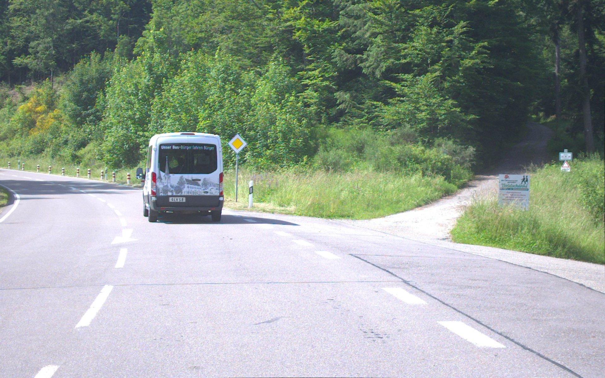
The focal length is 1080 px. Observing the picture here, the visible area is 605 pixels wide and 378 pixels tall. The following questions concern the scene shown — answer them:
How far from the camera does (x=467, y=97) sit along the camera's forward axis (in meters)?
65.0

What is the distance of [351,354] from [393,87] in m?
57.0

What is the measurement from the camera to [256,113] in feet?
209

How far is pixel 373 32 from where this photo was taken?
66.0m

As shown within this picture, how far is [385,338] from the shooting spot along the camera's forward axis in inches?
382

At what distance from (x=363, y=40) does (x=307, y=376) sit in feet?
204

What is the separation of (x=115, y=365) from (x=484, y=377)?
2.87 meters

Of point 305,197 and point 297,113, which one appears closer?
point 305,197

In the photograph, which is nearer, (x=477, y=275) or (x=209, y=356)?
(x=209, y=356)

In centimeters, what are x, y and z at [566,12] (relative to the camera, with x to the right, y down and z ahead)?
(1575, -1015, 6385)

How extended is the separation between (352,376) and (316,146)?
52.1 m

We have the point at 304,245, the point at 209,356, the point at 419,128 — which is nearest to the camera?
the point at 209,356

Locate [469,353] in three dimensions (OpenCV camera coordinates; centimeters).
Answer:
(141, 140, 902)

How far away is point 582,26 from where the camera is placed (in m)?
72.4

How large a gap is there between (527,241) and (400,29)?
3677cm

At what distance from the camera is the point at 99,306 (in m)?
11.9

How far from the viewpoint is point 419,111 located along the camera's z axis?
59371mm

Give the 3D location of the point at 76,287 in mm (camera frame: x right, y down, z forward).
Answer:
(-2937, 1327, 14161)

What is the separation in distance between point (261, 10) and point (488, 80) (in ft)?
65.6

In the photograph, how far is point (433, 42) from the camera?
59403 mm

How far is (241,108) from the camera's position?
6081cm

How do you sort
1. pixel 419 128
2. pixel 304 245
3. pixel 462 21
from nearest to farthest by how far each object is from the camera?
pixel 304 245
pixel 419 128
pixel 462 21

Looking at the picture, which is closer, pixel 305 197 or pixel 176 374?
pixel 176 374
